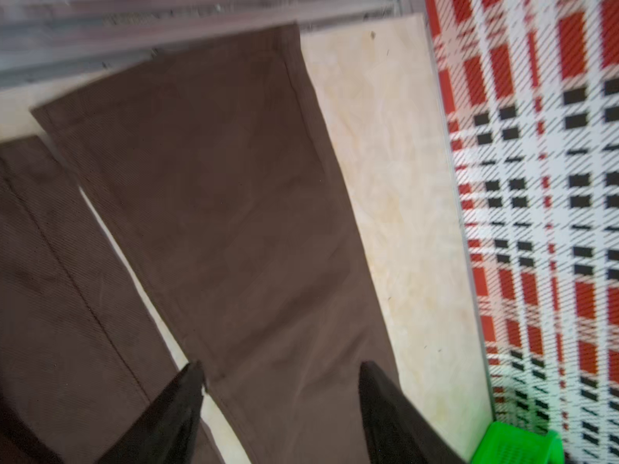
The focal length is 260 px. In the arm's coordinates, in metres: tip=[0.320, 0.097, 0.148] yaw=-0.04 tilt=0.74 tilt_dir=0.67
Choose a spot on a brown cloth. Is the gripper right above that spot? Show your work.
Brown cloth: pixel (194, 145)
Spot straight below the gripper: (183, 296)
Gap right in the image ≈ 0.010 m
Gap up in the image ≈ 0.112 m
Image right, in the arm's axes = (cos(yaw), sin(yaw)) = (cos(-0.04), sin(-0.04)) = (0.999, -0.040)
Image up, in the arm's axes = (-sin(yaw), cos(yaw)) = (0.040, 0.999)
Move = gap right · image right + gap up · image up = 0.010 · (0.999, -0.040) + 0.112 · (0.040, 0.999) = (0.014, 0.111) m
Goal = tip + move = (0.320, 0.097) + (0.014, 0.111) = (0.334, 0.208) m
Length of the move = √(0.014² + 0.111²) = 0.112 m
Lined up (within 0.02 m)? 0.112 ≥ 0.02, so no
